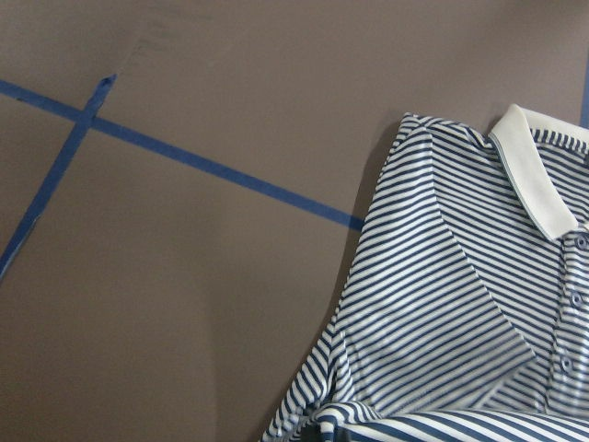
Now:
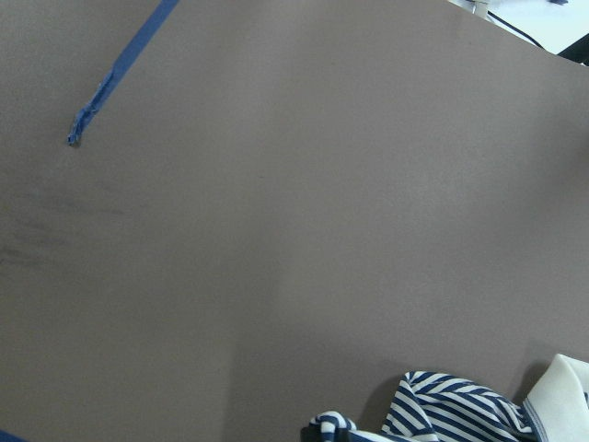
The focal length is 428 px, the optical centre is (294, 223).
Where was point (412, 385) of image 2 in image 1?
[411, 122]
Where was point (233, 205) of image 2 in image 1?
[281, 15]
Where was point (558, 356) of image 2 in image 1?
[512, 105]
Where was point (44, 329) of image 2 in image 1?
[172, 88]
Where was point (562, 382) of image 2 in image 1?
[514, 117]
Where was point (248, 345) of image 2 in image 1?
[301, 100]
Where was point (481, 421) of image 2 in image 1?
[458, 142]
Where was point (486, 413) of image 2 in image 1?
[461, 136]
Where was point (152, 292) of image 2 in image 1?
[235, 68]
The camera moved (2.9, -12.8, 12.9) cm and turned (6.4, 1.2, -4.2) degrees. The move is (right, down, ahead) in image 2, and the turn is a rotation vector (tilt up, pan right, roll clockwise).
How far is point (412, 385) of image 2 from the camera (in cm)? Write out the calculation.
In image 1: (411, 122)
Lens distortion: small
With the camera's turn undone = (411, 122) rotated by (-6.4, -1.2, 4.2) degrees = (405, 180)
Shift in y = 180 − 385 = -205 px
Pixels from centre = 180 − 223 = -43 px
Depth = (focal length × move down − pixels from centre × move ahead) / shift = (428 × (-12.8) − (-43) × 12.9) / (-205) = (-5478.4 − (-554.7)) / (-205) = -4923.7 / (-205) = 24.0 cm
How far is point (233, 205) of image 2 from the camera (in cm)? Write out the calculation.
In image 1: (281, 15)
Lens distortion: small
With the camera's turn undone = (281, 15) rotated by (-6.4, -1.2, 4.2) degrees = (286, 70)
Shift in y = 70 − 205 = -135 px
Pixels from centre = 70 − 223 = -153 px
Depth = (focal length × move down − pixels from centre × move ahead) / shift = (428 × (-12.8) − (-153) × 12.9) / (-135) = (-5478.4 − (-1973.7)) / (-135) = -3504.7 / (-135) = 26.0 cm
